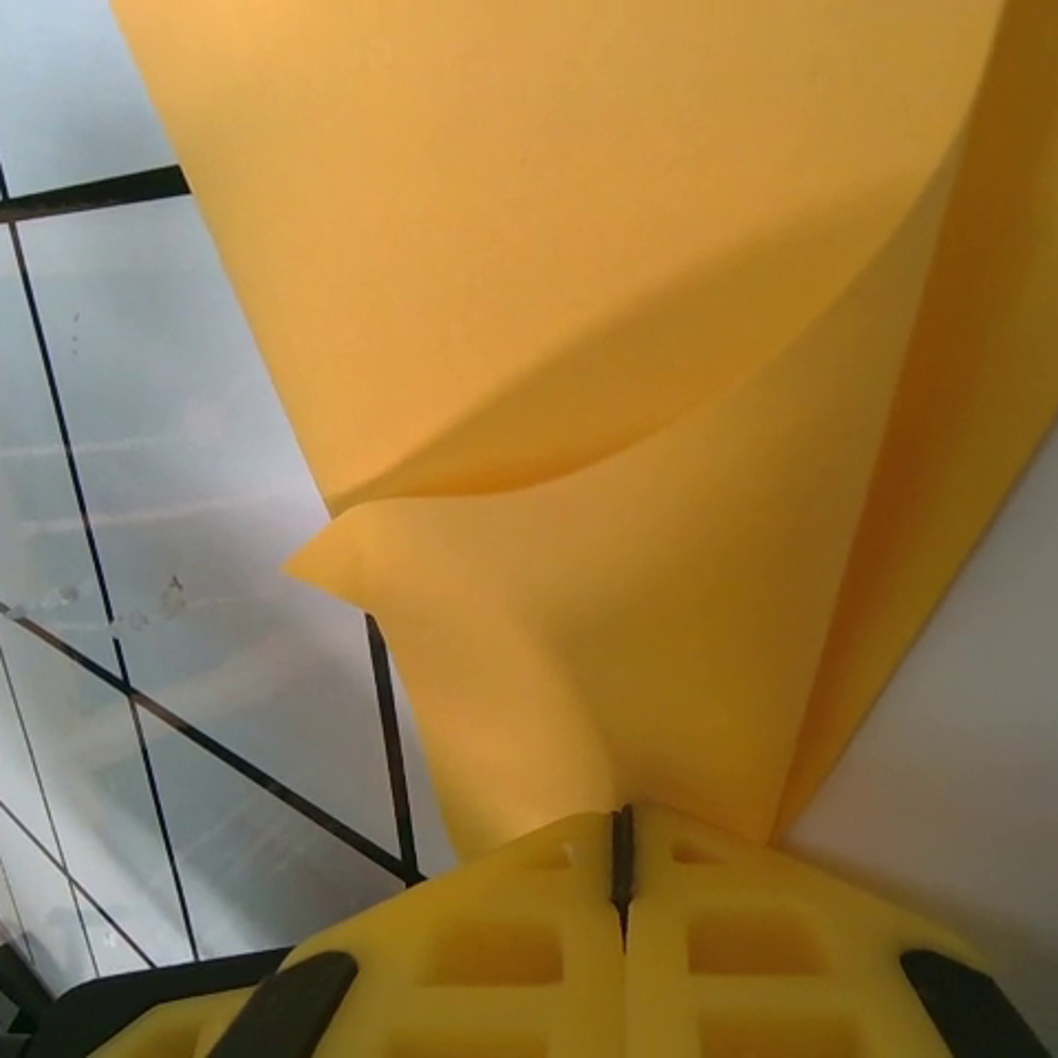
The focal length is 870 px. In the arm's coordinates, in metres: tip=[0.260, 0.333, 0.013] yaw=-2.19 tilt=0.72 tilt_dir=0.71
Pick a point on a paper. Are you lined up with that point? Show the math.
Paper: at (677, 320)
Spot straight below the gripper: (640, 847)
Offset right in the picture: about 0.008 m
Offset up in the picture: about 0.056 m
Picture right, in the arm's axes = (cos(yaw), sin(yaw)) = (cos(-2.19), sin(-2.19)) = (-0.580, -0.814)
Picture up, in the arm's axes = (-sin(yaw), cos(yaw)) = (0.814, -0.580)
Move = offset right * picture right + offset up * picture up = 0.008 * (-0.580, -0.814) + 0.056 * (0.814, -0.580) = (0.041, -0.039) m
Target = tip + move = (0.260, 0.333) + (0.041, -0.039) = (0.301, 0.294) m
Distance to move = sqrt(0.041^2 + (-0.039)^2) = 0.057 m
Lined up (within 0.02 m)? 0.057 >= 0.02, so no
